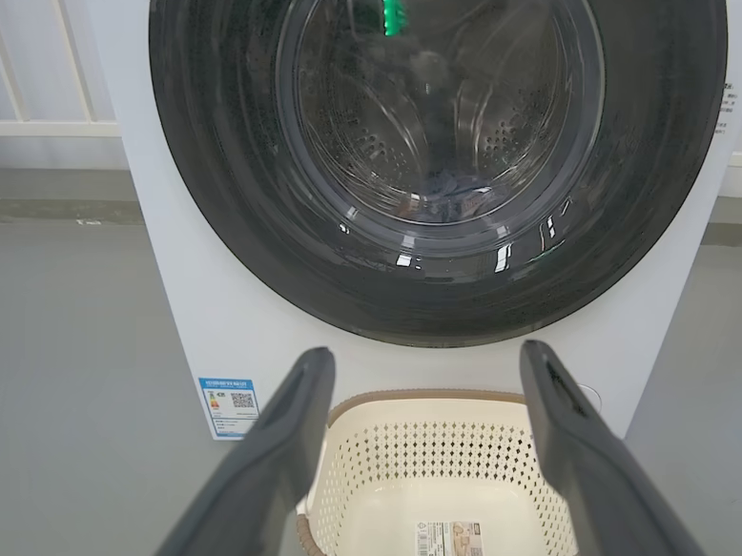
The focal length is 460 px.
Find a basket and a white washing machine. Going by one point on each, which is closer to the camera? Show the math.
Basket: pixel (435, 530), depth ≈ 52.9 cm
White washing machine: pixel (418, 113), depth ≈ 43.7 cm
Compare the depths: 43.7 < 52.9
Closer to the camera: white washing machine
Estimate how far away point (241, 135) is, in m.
0.40
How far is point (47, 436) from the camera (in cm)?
60.6
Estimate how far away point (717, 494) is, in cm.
59.1
